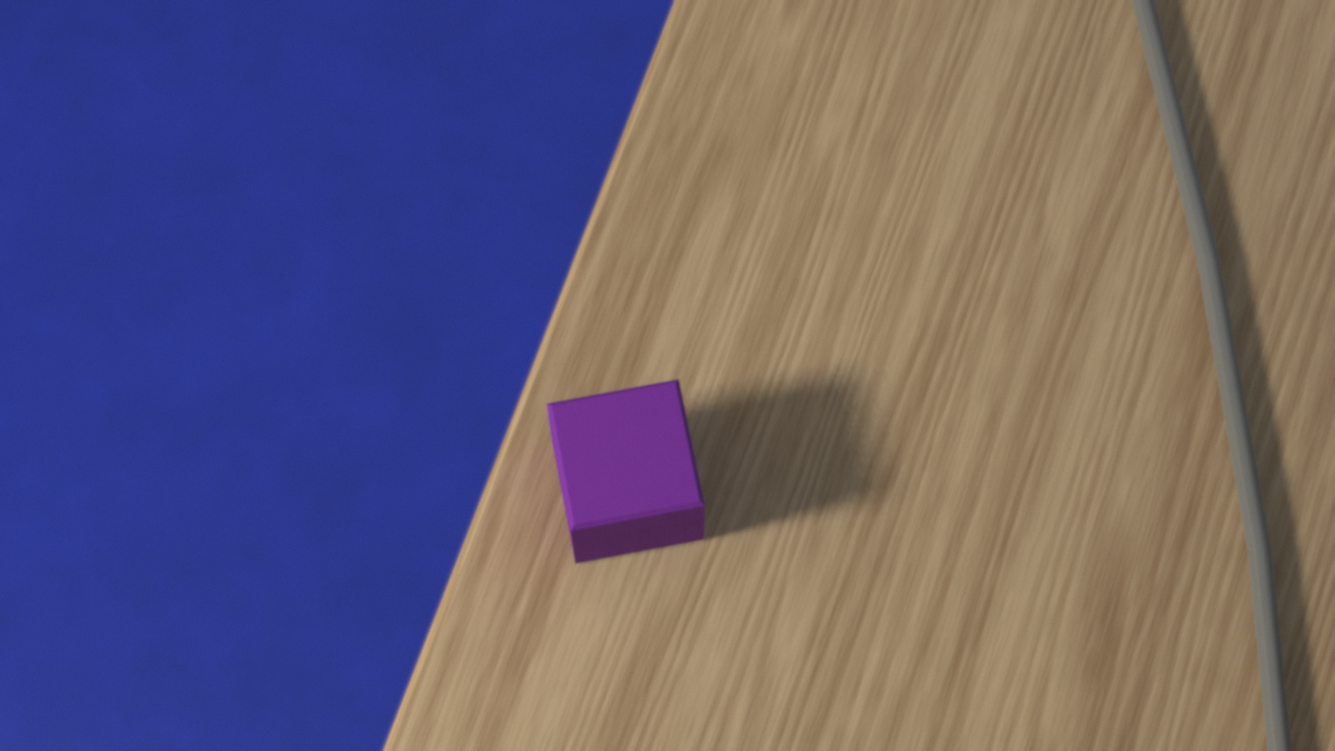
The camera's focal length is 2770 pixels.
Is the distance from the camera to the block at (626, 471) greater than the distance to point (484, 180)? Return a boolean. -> False
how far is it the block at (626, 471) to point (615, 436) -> 8 mm.
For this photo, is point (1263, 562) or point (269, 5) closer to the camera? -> Point (1263, 562).
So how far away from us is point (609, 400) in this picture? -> 624 mm.
